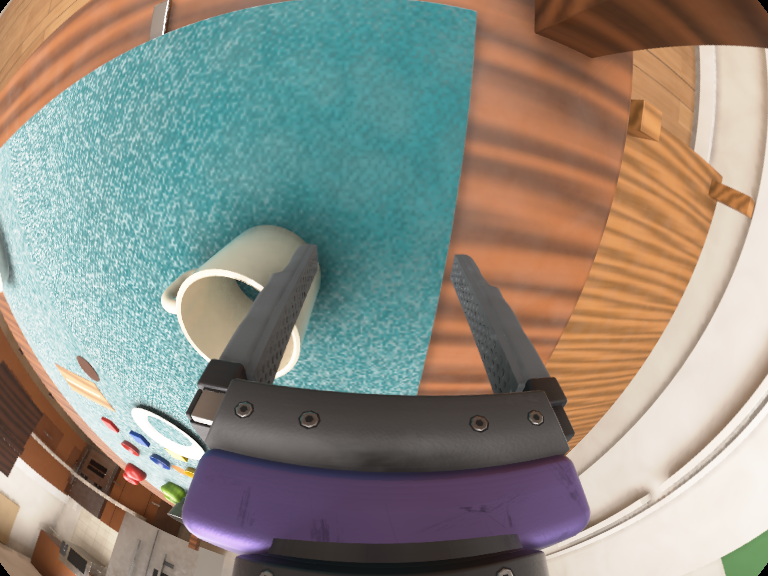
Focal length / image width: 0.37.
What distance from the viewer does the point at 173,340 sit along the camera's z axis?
275mm

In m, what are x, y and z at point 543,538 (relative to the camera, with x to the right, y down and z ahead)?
(0.029, 0.046, 0.032)

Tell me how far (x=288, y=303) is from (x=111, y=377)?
53.9 cm

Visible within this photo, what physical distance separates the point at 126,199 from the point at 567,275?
44.2cm

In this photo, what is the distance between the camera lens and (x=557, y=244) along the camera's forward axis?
22.6cm

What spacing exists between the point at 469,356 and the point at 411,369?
6.5 centimetres

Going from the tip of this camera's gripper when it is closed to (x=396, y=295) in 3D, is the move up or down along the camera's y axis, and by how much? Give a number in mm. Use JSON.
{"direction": "down", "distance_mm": 22}

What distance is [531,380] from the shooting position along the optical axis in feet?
0.257

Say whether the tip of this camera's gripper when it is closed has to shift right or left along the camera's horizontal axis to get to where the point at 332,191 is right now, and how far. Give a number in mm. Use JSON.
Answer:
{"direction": "left", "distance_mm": 38}

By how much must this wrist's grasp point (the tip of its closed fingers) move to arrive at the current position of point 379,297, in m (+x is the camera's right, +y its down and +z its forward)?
(-0.005, 0.024, 0.075)

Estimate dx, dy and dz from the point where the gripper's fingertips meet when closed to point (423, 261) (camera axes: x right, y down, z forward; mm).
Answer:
(31, -5, 58)

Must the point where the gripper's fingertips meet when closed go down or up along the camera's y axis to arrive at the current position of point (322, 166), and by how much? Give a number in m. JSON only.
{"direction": "up", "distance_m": 0.070}

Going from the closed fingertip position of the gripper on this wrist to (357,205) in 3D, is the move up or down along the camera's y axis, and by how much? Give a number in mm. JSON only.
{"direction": "up", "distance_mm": 45}

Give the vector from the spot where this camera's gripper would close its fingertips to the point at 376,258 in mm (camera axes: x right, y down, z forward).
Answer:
(-7, -8, 57)

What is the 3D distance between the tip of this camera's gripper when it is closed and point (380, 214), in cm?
5.4

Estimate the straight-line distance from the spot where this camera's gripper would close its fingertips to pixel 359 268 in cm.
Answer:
6.5

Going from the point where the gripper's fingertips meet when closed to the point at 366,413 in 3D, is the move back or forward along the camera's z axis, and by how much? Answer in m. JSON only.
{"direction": "back", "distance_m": 0.110}

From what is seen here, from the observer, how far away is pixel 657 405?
913mm

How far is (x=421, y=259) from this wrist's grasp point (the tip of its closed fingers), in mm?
64

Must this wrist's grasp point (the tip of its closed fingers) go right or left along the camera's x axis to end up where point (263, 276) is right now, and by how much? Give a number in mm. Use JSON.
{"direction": "left", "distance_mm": 69}
